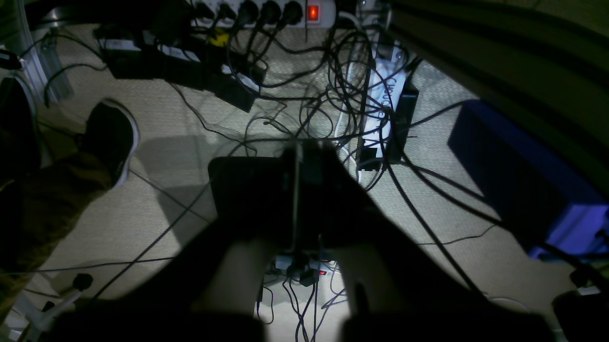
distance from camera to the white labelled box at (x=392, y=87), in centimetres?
61.9 centimetres
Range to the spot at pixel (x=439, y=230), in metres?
0.938 metres
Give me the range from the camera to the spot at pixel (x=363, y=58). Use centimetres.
58.7 centimetres
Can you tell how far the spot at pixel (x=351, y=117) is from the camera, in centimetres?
67.2 centimetres
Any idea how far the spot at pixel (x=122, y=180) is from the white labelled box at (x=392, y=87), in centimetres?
80.5 centimetres
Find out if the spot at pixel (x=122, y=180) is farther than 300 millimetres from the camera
yep
